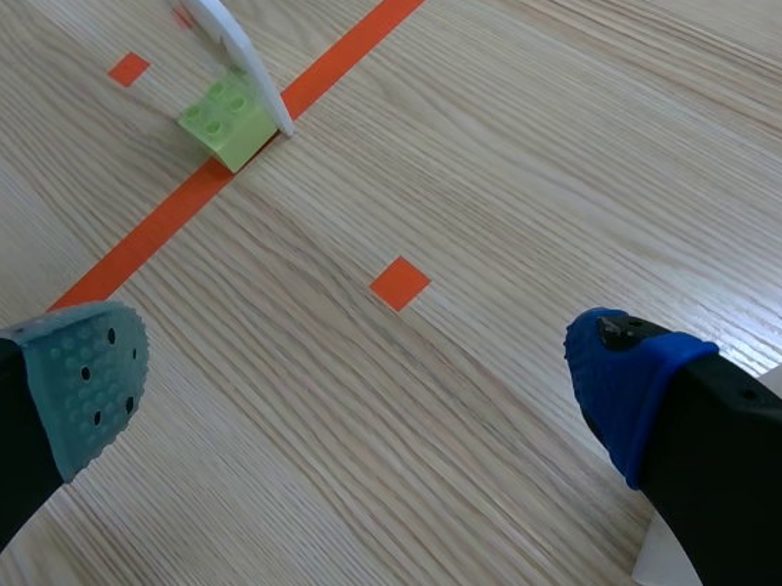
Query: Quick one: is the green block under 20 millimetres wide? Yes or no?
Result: No.
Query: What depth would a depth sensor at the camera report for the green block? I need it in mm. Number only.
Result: 265
